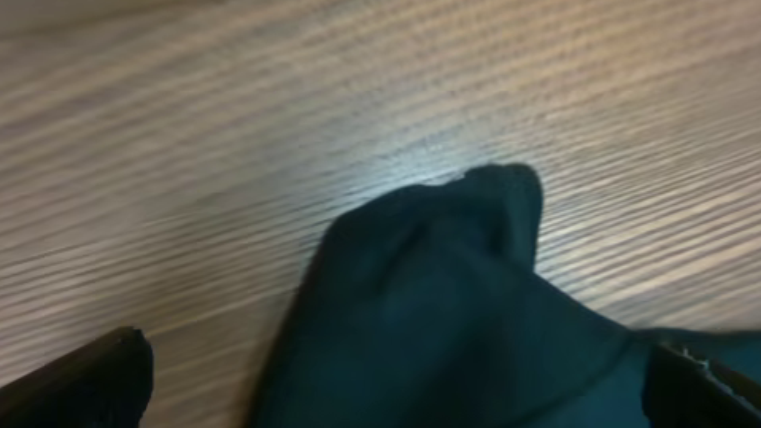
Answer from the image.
Input: In the direction the fingers point, how far is the cloth @ (440, 358) ahead of the jaws?
1) 6.8 centimetres
2) 3.4 centimetres
Output: 1)
Input: Which horizontal and vertical shift centers the end effector on the cloth @ (440, 358)?
1) right: 1.5 centimetres / up: 7.0 centimetres
2) right: 1.5 centimetres / down: 7.0 centimetres
Output: 2)
